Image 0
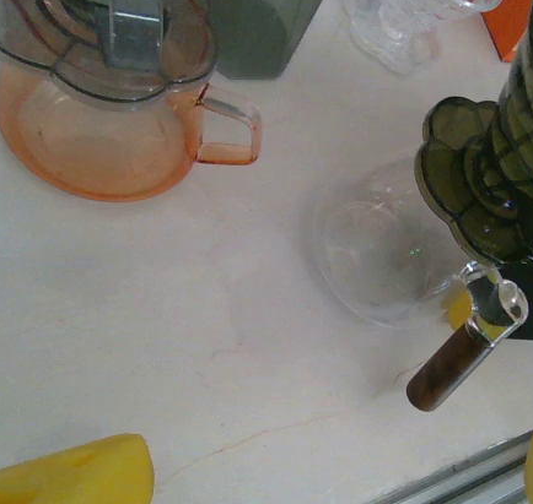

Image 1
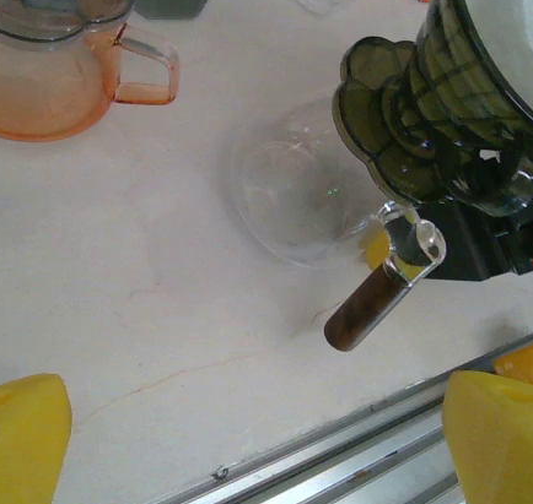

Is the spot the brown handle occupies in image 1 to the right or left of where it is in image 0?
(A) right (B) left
B
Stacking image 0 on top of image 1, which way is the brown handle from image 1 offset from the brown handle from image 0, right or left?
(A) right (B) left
B
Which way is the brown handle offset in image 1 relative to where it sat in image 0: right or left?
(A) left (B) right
A
